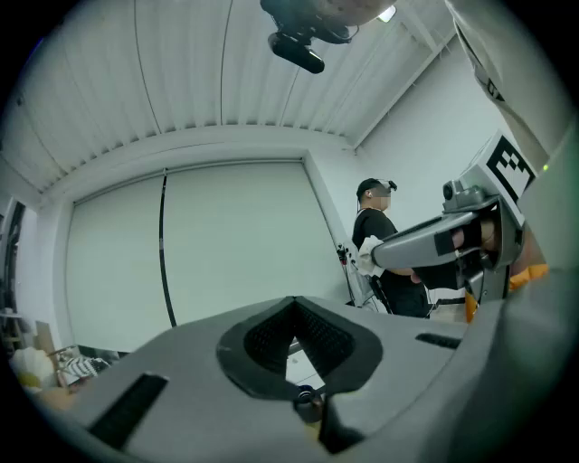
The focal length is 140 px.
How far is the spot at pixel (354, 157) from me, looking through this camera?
approximately 2.05 m
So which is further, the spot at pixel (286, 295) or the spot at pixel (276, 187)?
the spot at pixel (276, 187)
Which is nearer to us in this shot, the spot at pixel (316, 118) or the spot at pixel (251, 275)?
the spot at pixel (251, 275)
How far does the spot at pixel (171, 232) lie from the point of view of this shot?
approximately 1.06 m
